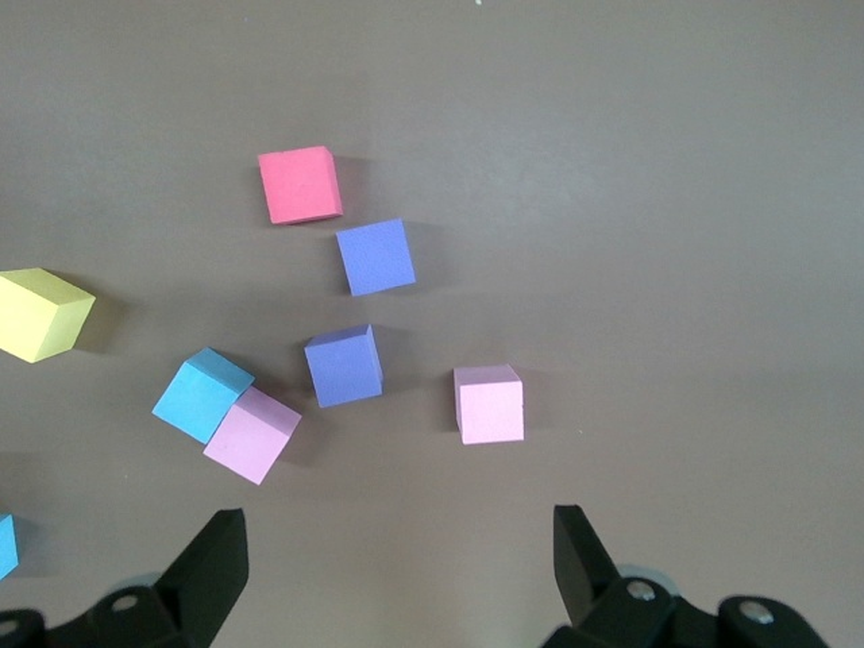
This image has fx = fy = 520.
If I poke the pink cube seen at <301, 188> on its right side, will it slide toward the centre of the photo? no
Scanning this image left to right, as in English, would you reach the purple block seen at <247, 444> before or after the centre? before
